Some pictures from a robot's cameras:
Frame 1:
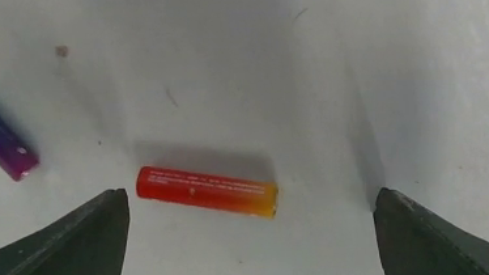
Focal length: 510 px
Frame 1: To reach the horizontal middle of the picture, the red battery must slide right.
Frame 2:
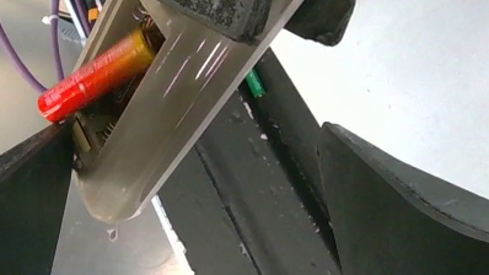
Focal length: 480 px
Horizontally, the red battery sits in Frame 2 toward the left.
